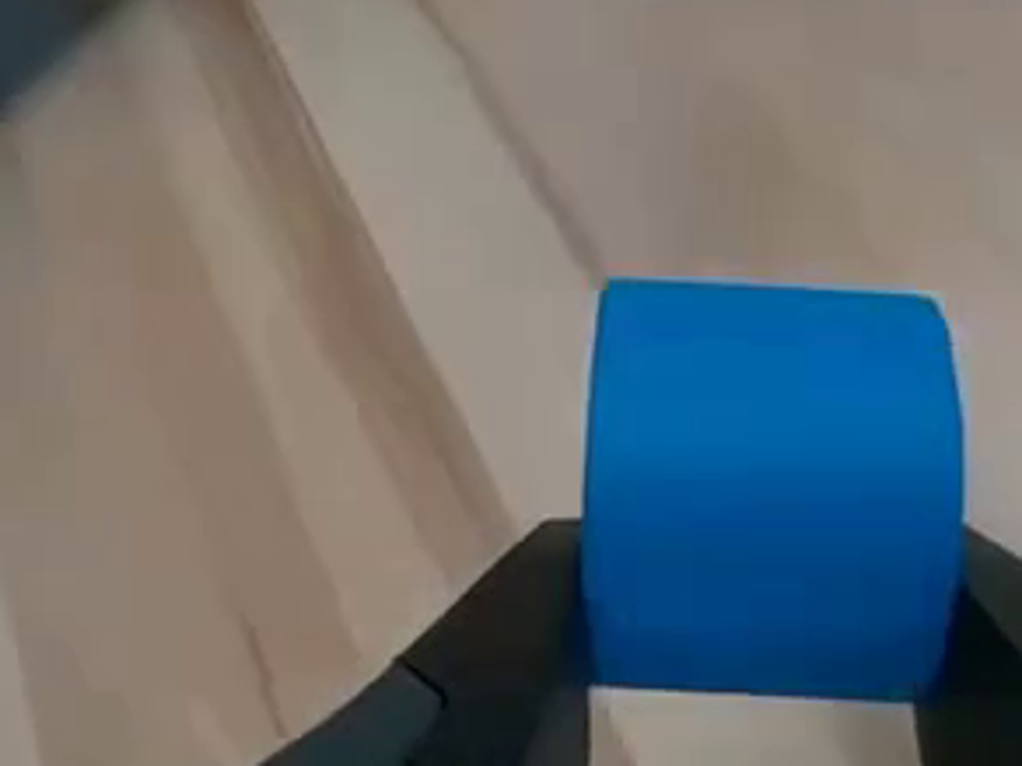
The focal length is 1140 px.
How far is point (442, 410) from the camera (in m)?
0.261
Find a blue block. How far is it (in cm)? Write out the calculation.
Location: (771, 477)
Opposite edges: (764, 690), (785, 288)
Span in the image = √((785 − 764)² + (690 − 288)²) = 403 px
True span ≈ 3.4 cm
Depth = focal length × true span ÷ span in the image = 1140 × 3.4 ÷ 403 = 9.6 cm
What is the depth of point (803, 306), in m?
0.099
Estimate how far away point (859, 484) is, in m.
0.088
